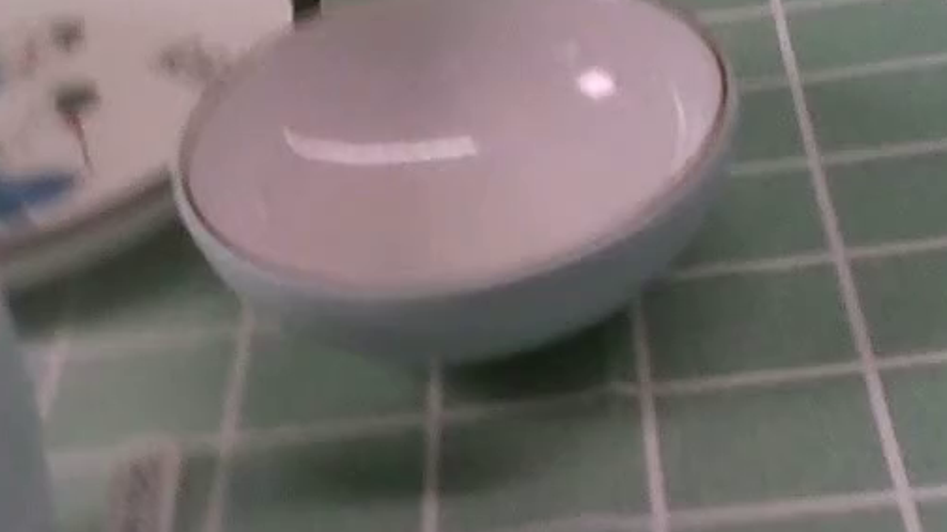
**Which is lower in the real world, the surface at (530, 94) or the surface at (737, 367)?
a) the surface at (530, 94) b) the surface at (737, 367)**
b

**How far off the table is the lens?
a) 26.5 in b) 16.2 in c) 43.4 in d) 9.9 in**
d

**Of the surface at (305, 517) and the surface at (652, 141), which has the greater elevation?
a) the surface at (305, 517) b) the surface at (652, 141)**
b

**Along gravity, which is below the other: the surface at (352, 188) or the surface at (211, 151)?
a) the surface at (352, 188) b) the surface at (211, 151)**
a

